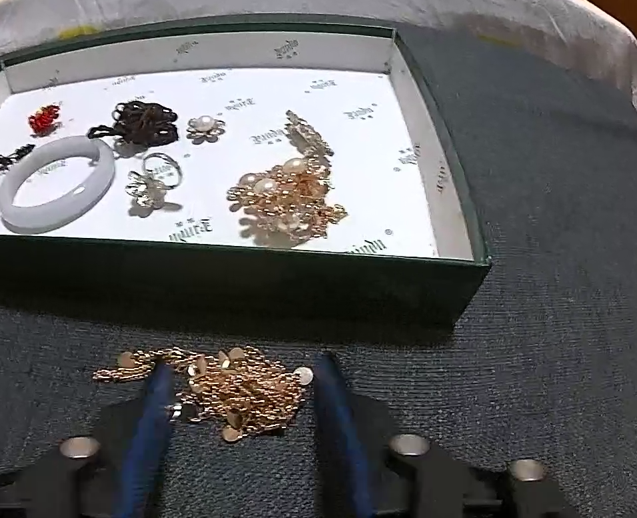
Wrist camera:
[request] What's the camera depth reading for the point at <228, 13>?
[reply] 431 millimetres
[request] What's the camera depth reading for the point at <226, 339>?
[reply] 133 millimetres
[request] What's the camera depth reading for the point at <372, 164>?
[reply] 197 millimetres
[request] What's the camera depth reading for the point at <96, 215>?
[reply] 166 millimetres
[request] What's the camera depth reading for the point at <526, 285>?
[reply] 155 millimetres
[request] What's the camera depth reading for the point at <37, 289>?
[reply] 135 millimetres
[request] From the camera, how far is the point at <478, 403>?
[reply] 123 millimetres
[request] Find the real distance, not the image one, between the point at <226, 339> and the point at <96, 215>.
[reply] 92 millimetres
